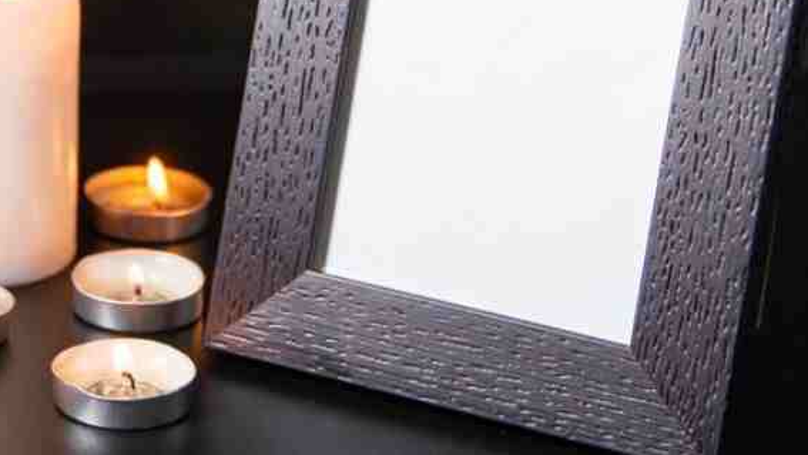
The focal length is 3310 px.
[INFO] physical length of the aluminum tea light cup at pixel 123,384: 35 millimetres
